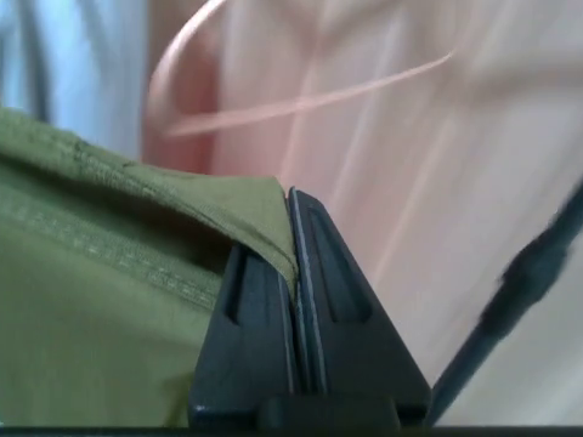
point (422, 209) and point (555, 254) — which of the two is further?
point (422, 209)

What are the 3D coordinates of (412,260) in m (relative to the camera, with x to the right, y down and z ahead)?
(0.184, 0.064, 0.617)

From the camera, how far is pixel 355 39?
47.1 centimetres

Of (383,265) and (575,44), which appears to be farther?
(383,265)

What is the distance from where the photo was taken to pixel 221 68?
1.768ft

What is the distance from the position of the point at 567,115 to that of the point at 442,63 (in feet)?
0.505

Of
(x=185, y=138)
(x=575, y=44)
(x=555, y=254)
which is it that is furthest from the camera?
(x=185, y=138)

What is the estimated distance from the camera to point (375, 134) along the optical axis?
532 mm

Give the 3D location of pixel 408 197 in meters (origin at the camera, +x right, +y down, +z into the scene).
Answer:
(0.165, -0.030, 0.569)

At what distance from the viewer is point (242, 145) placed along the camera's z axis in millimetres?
600

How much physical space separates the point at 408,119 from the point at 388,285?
0.270 metres

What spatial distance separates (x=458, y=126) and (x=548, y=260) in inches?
9.62

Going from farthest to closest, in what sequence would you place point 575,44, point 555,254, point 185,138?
point 185,138 > point 575,44 > point 555,254

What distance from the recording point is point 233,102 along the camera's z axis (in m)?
0.563

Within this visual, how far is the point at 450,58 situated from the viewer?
0.480 meters

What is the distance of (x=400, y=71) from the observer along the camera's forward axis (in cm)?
48.7

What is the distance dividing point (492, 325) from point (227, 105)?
427 millimetres

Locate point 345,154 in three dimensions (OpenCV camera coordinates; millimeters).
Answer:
(75, -88, 552)

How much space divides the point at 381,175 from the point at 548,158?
0.646 feet

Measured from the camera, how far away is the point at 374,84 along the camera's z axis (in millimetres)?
495

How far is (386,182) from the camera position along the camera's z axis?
0.565m

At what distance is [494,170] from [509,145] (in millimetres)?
36
